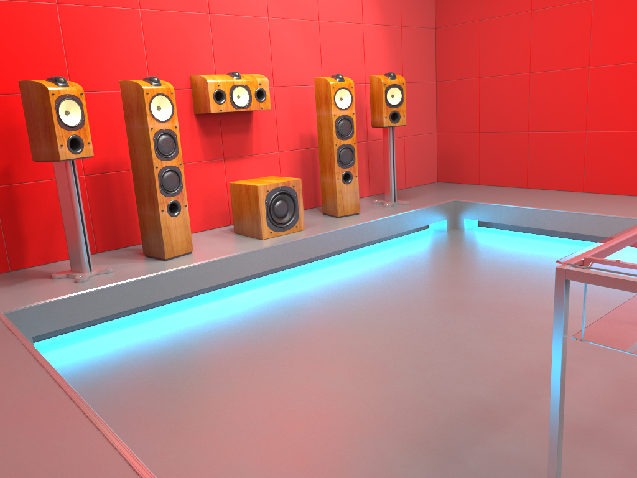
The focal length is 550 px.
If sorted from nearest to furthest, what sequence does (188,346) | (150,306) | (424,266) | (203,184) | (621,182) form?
(188,346)
(150,306)
(424,266)
(203,184)
(621,182)

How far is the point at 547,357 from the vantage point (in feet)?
7.54

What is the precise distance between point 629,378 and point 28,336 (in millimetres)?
2599

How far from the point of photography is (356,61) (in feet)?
15.6

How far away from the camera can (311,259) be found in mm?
3952

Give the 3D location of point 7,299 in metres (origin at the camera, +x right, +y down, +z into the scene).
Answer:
(-1.53, 0.30, 2.72)

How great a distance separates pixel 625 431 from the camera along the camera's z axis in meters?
1.77

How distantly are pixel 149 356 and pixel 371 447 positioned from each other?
1242mm

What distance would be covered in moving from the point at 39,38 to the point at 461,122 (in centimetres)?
371

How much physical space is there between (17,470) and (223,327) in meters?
1.51

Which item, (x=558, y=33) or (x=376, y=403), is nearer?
(x=376, y=403)

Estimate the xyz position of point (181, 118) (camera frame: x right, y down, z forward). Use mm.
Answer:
(-938, -827, 3791)

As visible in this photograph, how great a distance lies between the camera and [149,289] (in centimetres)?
296

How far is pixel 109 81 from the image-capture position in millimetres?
3443

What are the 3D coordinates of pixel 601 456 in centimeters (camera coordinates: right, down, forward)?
(85, 65, 166)

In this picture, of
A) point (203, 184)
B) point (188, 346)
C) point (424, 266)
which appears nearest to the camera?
point (188, 346)

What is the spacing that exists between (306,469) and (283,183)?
89.1 inches

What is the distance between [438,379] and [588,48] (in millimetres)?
3410

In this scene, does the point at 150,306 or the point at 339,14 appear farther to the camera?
the point at 339,14

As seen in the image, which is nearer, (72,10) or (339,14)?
(72,10)

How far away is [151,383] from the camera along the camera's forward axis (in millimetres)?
2296

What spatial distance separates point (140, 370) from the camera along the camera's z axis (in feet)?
7.93

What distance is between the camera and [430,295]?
10.2 ft
